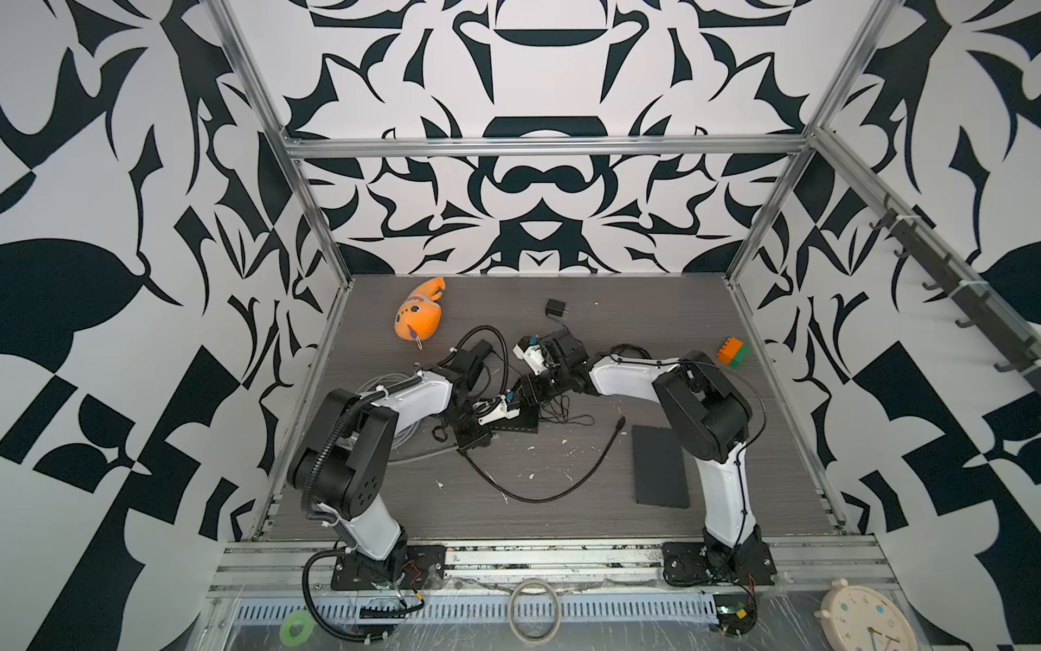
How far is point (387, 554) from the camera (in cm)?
63.6
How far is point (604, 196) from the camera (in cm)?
109.6
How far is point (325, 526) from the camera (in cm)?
51.2
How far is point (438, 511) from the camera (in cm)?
83.9
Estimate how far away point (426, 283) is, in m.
1.161
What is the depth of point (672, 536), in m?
0.787
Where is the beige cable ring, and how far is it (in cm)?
(529, 581), 73.4 cm
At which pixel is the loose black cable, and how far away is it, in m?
(550, 500), 0.834 m
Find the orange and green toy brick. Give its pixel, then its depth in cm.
(734, 352), 104.2 cm
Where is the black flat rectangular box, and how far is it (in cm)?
(660, 476), 85.8 cm
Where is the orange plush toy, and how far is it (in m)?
(419, 318), 1.033 m
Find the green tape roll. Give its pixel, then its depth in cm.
(305, 618), 69.1 cm
